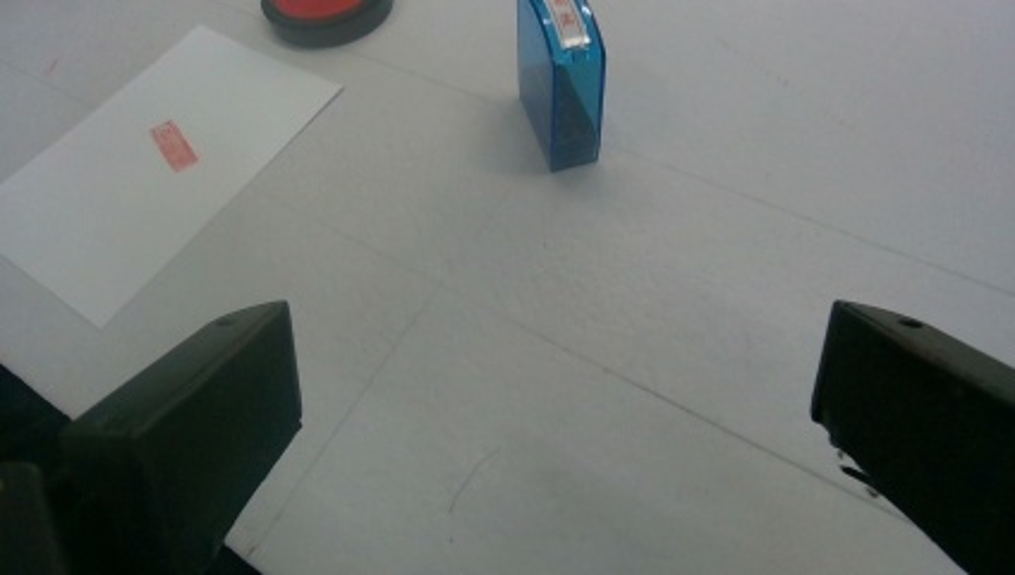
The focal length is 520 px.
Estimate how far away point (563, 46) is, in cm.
17.5
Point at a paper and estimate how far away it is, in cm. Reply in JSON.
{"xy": [118, 195], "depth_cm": 23.3}
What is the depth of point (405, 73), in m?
0.256
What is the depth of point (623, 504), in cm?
15.8
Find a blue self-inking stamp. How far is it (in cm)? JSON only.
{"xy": [561, 53], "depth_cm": 17.5}
